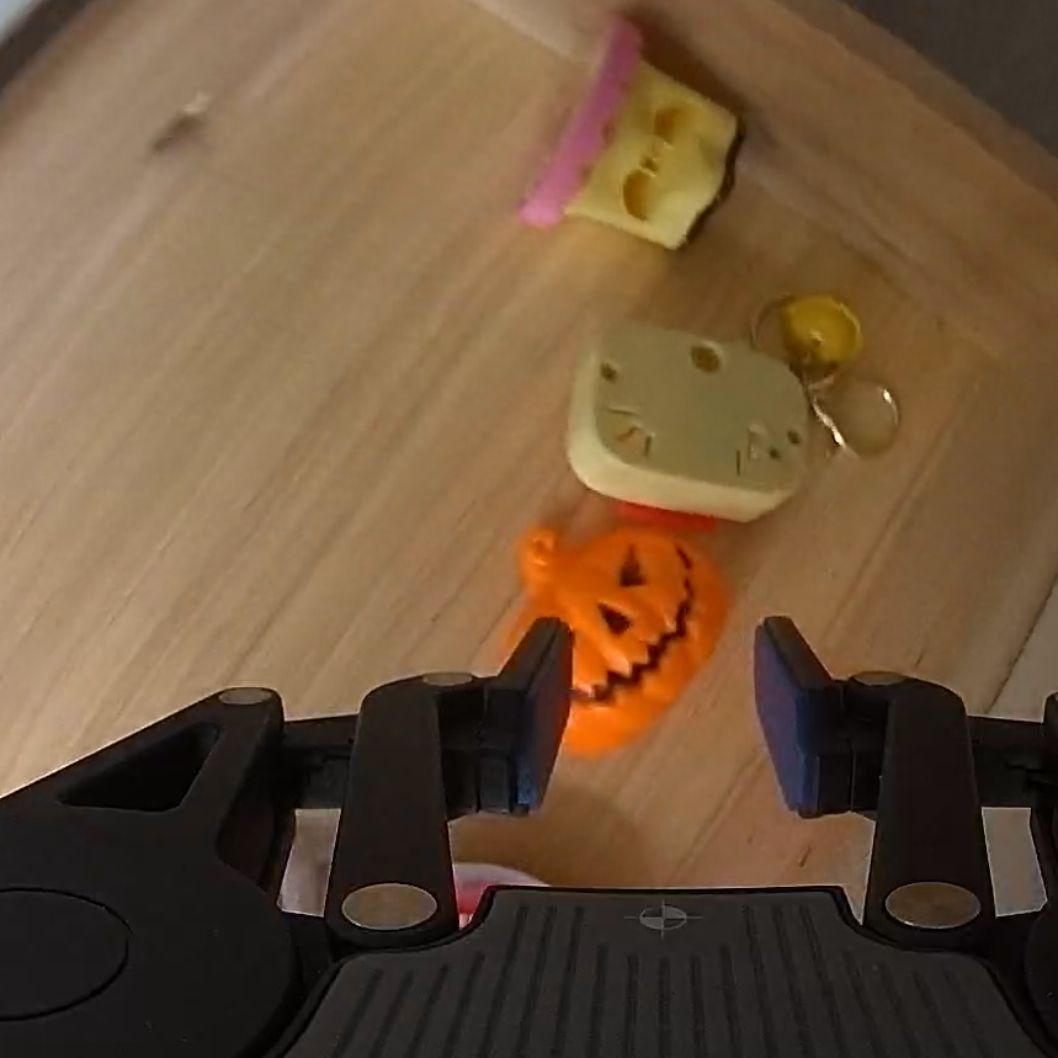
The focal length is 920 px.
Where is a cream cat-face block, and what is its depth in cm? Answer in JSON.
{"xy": [689, 430], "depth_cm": 19.1}
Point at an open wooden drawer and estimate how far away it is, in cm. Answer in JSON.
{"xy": [165, 368], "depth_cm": 20.0}
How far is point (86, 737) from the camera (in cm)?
18.0
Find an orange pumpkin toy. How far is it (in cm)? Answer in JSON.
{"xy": [627, 627], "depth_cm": 17.8}
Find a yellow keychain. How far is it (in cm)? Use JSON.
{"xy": [824, 338], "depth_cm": 22.2}
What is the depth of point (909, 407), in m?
0.234
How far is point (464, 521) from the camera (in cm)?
21.0
